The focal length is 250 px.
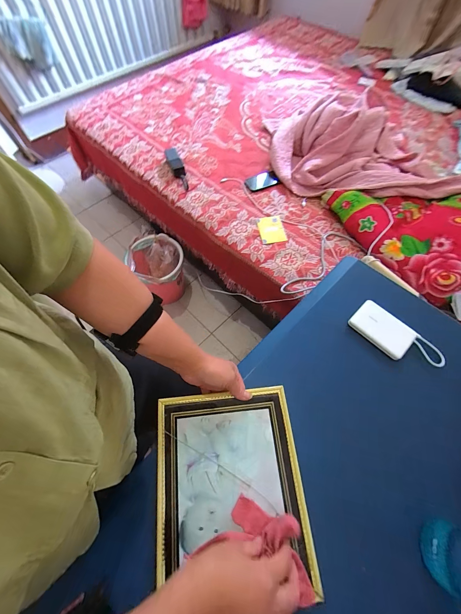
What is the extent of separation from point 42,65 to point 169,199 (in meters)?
1.851

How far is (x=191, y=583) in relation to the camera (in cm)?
24.7

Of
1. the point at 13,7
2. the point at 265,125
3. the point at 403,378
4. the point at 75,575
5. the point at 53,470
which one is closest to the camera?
the point at 53,470

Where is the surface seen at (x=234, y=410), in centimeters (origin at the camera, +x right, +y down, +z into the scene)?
(0.6, 16.9, 40.6)

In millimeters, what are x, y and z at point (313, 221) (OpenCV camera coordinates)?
(344, -356, 1036)

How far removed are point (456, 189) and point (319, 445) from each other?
115.1cm

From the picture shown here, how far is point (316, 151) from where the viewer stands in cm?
113.2

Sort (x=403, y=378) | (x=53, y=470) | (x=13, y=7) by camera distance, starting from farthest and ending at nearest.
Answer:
(x=13, y=7) > (x=403, y=378) > (x=53, y=470)

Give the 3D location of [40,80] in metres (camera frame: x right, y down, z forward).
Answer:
(-1.427, -1.698, 1.874)

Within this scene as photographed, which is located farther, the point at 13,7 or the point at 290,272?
the point at 13,7

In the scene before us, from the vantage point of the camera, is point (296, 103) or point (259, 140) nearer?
point (259, 140)

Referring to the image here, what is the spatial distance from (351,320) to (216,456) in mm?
345

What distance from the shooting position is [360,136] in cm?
111.3

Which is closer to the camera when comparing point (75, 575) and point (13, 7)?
point (75, 575)

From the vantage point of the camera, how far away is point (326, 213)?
42.22 inches

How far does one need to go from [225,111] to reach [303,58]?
3.799 feet

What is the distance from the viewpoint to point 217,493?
0.361 metres

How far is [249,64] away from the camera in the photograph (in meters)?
1.884

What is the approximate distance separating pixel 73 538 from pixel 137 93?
206.9cm

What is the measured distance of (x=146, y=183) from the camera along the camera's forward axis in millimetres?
1198

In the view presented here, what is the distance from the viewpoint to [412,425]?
48.9cm

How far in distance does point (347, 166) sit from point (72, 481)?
52.30 inches

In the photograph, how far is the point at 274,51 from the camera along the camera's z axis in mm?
2035
